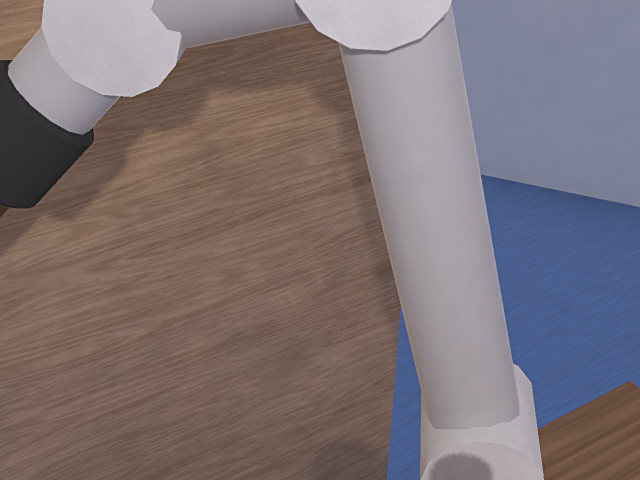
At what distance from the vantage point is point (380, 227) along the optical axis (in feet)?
3.333

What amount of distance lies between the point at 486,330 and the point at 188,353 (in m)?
0.490

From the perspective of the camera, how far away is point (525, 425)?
553 millimetres

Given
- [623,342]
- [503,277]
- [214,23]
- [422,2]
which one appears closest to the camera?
[422,2]

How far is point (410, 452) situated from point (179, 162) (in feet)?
3.749

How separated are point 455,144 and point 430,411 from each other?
0.577 ft

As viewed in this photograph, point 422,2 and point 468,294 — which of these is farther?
point 468,294

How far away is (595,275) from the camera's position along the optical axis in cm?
234.3

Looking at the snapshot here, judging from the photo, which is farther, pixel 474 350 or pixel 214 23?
pixel 474 350

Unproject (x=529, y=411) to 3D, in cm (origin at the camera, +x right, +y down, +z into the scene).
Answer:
(12.6, 10.3, 57.1)

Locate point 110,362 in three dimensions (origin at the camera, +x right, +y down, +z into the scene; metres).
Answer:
(-0.196, 0.115, 0.892)

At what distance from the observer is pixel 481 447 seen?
532 millimetres

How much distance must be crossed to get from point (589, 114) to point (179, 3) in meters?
2.246

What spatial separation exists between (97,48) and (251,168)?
1.309ft

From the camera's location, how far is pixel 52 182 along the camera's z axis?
534 millimetres

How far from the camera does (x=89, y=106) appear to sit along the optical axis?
51.0 cm

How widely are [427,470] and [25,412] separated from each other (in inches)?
18.03

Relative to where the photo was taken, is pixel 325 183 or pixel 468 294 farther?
pixel 325 183

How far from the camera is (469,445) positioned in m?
0.532

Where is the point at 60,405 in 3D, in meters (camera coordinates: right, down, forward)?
(-0.241, 0.153, 0.883)

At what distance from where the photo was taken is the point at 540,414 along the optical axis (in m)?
1.923

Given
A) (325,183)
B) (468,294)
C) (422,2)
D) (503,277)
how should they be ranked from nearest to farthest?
(422,2)
(468,294)
(325,183)
(503,277)

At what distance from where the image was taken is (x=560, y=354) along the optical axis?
6.836 feet
